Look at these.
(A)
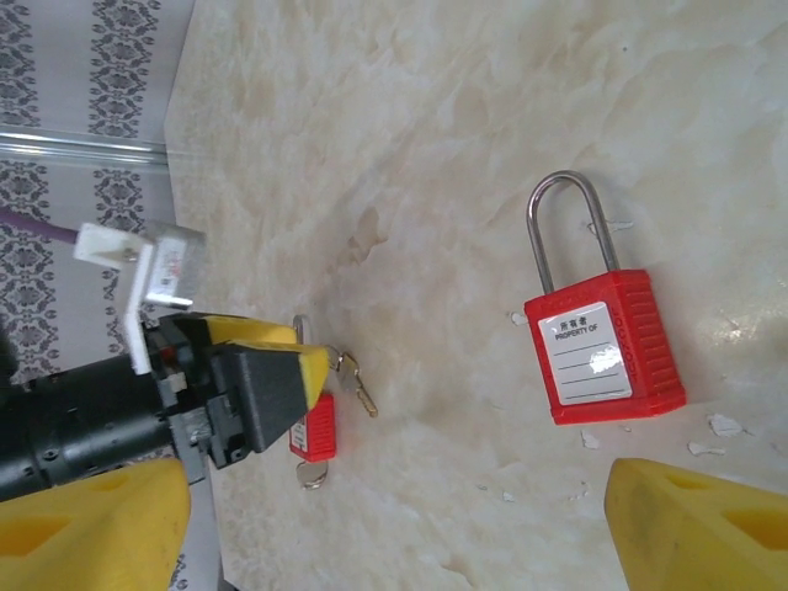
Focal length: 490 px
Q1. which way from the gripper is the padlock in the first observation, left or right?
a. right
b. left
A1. a

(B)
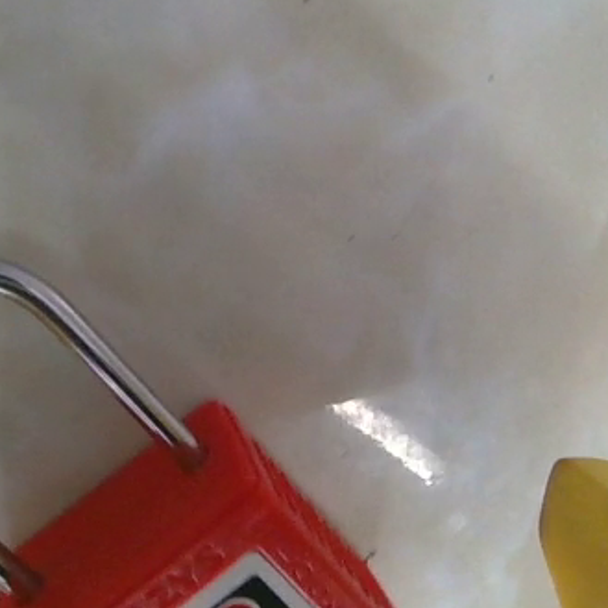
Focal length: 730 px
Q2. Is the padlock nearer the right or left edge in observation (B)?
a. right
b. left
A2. b

